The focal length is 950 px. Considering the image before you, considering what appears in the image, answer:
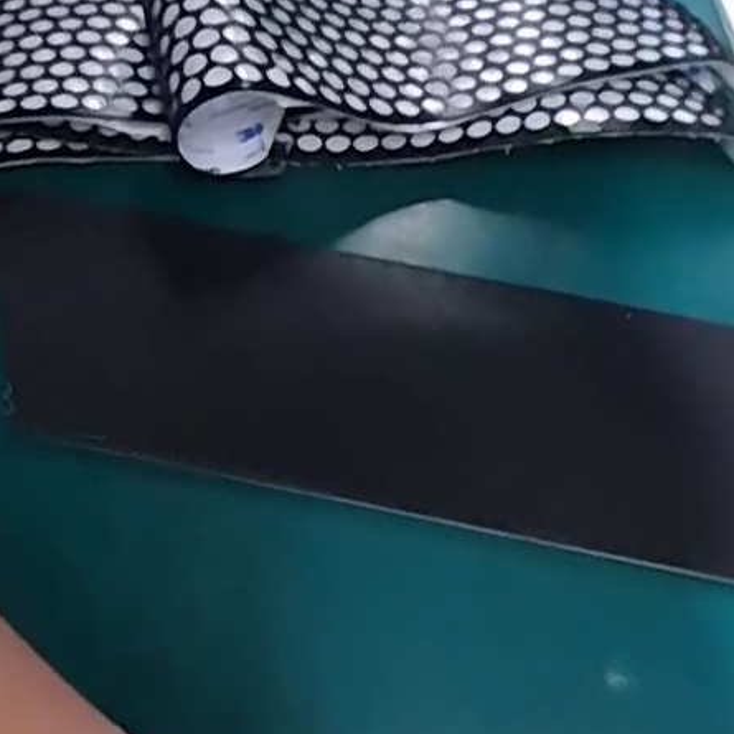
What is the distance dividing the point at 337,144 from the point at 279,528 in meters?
0.172

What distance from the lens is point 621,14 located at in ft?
1.345

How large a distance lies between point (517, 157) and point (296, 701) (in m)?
0.223

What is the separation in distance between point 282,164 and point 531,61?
112mm

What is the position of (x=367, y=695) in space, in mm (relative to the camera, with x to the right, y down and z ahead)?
(0, 99, 288)

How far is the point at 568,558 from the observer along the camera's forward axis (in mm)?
295

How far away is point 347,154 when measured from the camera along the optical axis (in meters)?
0.388

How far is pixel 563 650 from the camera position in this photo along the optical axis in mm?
282

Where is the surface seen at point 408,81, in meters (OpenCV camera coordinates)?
(0.017, -0.118, 0.391)

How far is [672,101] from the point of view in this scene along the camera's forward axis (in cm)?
38.5

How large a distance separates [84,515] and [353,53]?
21.1 cm

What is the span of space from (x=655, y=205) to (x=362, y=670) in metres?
0.223

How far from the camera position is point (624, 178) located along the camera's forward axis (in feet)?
1.265

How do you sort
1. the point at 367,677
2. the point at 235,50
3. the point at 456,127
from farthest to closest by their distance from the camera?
the point at 456,127 > the point at 235,50 > the point at 367,677

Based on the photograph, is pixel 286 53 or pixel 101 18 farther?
pixel 101 18

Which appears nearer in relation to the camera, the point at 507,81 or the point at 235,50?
the point at 235,50

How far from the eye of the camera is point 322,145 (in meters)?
0.392

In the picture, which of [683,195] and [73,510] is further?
[683,195]

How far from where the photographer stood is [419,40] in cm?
40.3

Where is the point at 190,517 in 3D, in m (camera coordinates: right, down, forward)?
(-0.057, 0.049, 0.308)

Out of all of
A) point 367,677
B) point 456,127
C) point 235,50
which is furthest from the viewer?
point 456,127

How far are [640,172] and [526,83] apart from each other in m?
0.059

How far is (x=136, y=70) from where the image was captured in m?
0.387
